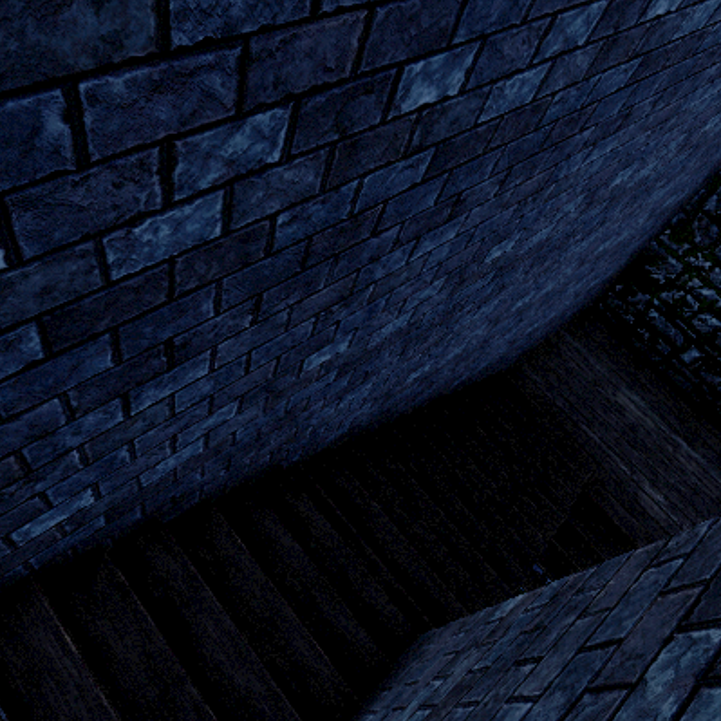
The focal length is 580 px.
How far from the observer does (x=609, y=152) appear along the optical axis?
154 inches

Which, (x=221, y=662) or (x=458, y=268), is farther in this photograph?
(x=458, y=268)

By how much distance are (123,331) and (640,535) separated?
8714 millimetres

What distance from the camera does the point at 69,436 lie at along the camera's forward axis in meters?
1.86

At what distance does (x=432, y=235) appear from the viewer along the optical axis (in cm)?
283

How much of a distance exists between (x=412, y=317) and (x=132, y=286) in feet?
7.55

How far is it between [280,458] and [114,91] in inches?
125

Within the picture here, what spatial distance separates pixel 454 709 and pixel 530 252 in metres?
3.34

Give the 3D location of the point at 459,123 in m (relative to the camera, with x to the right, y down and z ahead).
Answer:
(0.34, -0.84, 2.18)

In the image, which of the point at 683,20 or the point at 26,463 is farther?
the point at 683,20

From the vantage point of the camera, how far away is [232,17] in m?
1.16

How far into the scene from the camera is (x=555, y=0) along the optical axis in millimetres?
2016

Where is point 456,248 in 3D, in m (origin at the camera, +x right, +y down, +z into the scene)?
(0.50, -0.59, 3.22)

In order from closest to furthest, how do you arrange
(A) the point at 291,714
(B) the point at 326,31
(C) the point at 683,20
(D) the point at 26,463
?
(B) the point at 326,31, (D) the point at 26,463, (A) the point at 291,714, (C) the point at 683,20

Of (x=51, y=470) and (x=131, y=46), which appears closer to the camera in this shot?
(x=131, y=46)

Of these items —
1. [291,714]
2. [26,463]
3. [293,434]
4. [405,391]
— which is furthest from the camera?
[405,391]

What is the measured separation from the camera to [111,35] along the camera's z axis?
39.8 inches

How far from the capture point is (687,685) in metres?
1.13

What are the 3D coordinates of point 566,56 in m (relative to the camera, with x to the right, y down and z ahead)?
(0.77, -1.16, 2.39)

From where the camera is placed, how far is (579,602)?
2.04 m

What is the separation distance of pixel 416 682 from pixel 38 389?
2213 millimetres

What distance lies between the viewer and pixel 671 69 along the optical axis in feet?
11.4

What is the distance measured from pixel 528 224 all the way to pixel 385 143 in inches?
86.3
